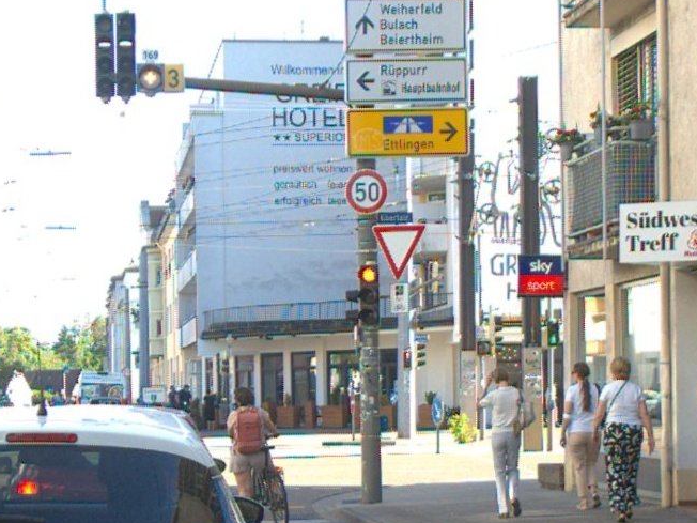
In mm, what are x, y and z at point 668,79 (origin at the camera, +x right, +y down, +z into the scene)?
(3626, -1955, 20134)

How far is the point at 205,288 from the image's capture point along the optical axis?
245 feet

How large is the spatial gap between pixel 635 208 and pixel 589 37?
5011 millimetres

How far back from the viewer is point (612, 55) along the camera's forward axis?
73.3ft

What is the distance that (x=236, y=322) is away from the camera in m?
74.5

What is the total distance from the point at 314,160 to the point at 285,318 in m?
6.65

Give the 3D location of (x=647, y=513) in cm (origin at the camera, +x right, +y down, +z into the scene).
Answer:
(331, 268, 1925)

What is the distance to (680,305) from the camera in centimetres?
1985

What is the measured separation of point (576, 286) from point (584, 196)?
2589 millimetres

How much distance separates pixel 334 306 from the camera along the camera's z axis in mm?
75243

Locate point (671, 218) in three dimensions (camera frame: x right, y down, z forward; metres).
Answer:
(3.44, -0.42, 18.73)

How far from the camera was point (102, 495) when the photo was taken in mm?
5596

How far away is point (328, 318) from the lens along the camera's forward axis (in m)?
75.2

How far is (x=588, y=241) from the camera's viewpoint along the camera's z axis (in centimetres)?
2117

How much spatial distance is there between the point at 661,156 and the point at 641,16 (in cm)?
197

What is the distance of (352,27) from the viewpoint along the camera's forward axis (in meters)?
24.2

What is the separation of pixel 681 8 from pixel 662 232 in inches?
105
